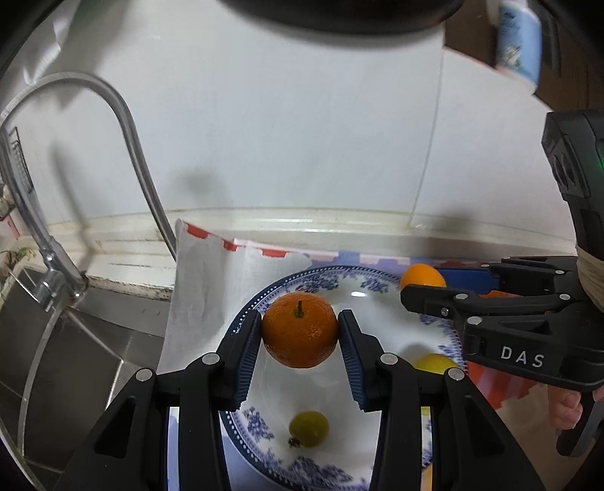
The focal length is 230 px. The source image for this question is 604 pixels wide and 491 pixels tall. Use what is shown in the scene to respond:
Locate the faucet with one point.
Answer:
(122, 113)

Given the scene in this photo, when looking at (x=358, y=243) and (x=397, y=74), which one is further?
(x=358, y=243)

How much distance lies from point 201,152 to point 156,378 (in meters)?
0.200

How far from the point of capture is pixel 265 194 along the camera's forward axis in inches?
8.90

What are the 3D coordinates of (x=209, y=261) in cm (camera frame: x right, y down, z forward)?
(-7.8, 0.4, 18.9)

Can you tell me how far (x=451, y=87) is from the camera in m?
0.128

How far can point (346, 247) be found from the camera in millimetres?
246

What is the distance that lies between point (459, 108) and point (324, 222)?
0.182 metres

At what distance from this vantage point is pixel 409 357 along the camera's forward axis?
6.70 inches

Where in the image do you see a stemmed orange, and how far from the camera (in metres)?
[300,330], 0.097 metres

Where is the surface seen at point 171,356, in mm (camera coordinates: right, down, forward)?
(-98, 77, 147)

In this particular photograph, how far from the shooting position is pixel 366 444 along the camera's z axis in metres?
0.122

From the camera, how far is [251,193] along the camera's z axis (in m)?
0.226

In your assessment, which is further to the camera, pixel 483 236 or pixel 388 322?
pixel 483 236

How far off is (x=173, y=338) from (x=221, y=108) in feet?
0.628

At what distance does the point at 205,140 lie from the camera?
7.29 inches

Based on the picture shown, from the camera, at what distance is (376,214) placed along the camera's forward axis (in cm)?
23.3

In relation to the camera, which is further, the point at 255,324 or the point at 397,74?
the point at 397,74

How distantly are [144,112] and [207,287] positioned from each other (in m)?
0.187
